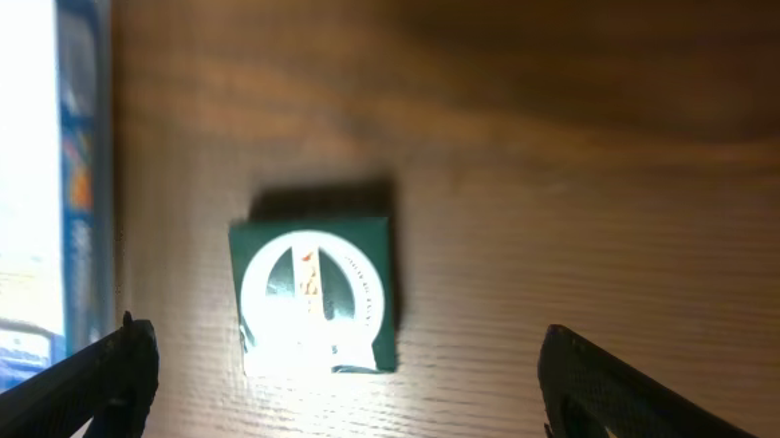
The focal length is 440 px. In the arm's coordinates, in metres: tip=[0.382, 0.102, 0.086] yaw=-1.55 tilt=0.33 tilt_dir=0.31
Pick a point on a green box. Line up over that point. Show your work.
Green box: pixel (311, 265)
Spot straight below the gripper: (366, 268)
Error right in the picture ≈ -0.022 m
Error up in the picture ≈ 0.000 m
Picture right, in the arm's axes = (cos(yaw), sin(yaw)) = (cos(-1.55), sin(-1.55)) = (0.021, -1.000)
Picture up, in the arm's axes = (-sin(yaw), cos(yaw)) = (1.000, 0.021)
Move = error right · picture right + error up · picture up = -0.022 · (0.021, -1.000) + 0.000 · (1.000, 0.021) = (0.000, 0.022) m
New position = tip + move = (0.382, 0.102) + (0.000, 0.022) = (0.382, 0.124) m
Length of the move = √(0.000² + 0.022²) = 0.022 m
Lined up before the move (within 0.02 m)? 0.022 ≥ 0.02, so no
